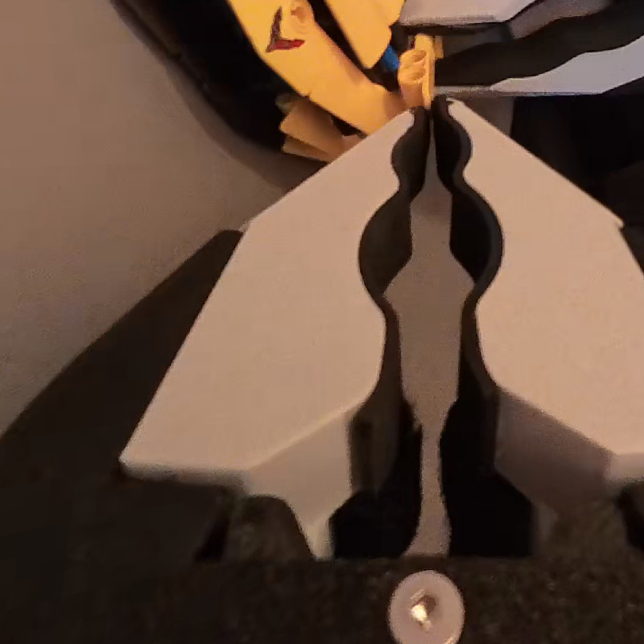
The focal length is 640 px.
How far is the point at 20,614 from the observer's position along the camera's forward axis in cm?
6.6

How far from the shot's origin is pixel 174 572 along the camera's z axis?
62mm

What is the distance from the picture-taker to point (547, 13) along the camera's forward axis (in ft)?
0.56

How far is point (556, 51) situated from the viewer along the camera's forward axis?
0.527 feet

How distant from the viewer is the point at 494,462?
7.9 cm

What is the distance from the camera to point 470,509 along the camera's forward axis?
8.85 inches

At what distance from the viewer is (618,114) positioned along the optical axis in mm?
398

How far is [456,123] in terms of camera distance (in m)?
0.11
